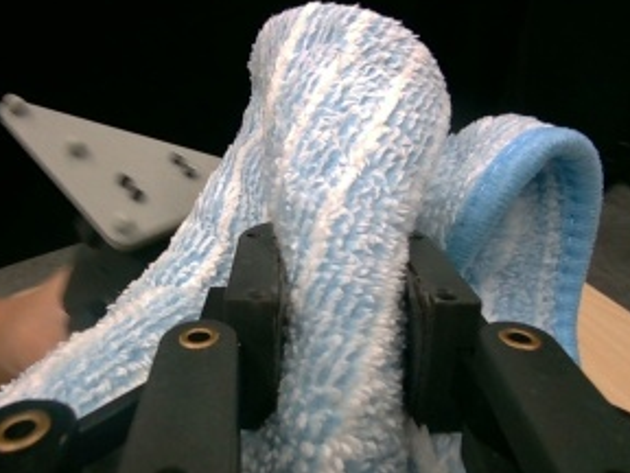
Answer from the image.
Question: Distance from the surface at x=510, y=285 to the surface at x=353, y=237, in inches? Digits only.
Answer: 2.5

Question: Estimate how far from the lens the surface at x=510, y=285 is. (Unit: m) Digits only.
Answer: 0.126

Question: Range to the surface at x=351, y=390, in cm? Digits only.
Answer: 7.4

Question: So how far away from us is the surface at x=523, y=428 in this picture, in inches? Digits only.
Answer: 2.2

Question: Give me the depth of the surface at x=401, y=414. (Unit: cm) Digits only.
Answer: 7.7

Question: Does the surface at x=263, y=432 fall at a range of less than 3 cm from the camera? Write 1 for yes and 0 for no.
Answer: 0

